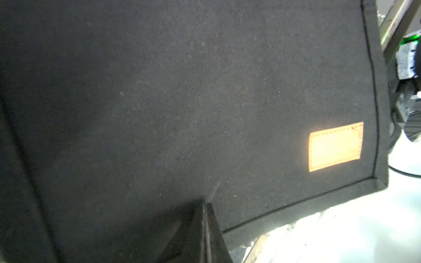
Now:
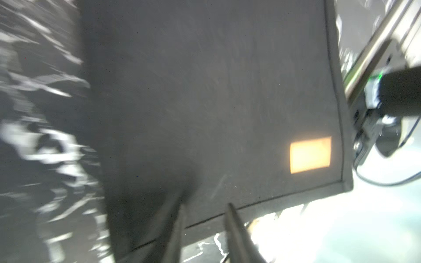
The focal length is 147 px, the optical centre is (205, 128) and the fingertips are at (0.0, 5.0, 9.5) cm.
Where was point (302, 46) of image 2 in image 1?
out of view
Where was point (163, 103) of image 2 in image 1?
[113, 82]
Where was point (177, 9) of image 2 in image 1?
out of view
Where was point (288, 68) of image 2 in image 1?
[306, 23]
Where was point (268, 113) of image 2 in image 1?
[278, 92]
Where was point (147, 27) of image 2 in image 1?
out of view
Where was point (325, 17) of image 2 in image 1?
out of view
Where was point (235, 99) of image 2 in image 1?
[232, 73]
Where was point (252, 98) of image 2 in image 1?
[256, 71]
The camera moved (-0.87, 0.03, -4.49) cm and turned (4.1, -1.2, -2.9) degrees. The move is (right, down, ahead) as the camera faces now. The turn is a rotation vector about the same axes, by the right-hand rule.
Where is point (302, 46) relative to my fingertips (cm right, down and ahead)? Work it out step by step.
Same point in image 1: out of view, so can't triangulate
Estimated depth ≈ 16.3 cm
Right of the camera ≈ 10.7 cm
Down from the camera ≈ -8.5 cm
Offset = (right, down, depth) - fingertips = (10.7, -8.5, 16.3) - (0.0, 5.0, 9.5) = (10.7, -13.5, 6.8) cm
Would the fingertips close on that exact spot? no
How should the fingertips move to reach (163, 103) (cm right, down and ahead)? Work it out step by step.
Same point in image 1: (113, 82)
Lens distortion: small
With the camera's turn undone = (113, 82) rotated by (-4.1, 1.2, 2.9) degrees = (121, 89)
Shift in x = 121 - 163 = -42 px
Pixels from centre = 121 - 205 = -84 px
Depth = (focal length * move right - pixels from centre * move ahead) / shift = (147 * (-0.87) - (-84) * (-4.49)) / (-42) = (-127.89 - 377.16) / (-42) = -505.05 / (-42) = 12.0 cm
Right of the camera ≈ -3.5 cm
Down from the camera ≈ -1.9 cm
Offset = (right, down, depth) - fingertips = (-3.5, -1.9, 12.0) - (0.0, 5.0, 9.5) = (-3.5, -6.9, 2.5) cm
Would the fingertips close on that exact spot? no
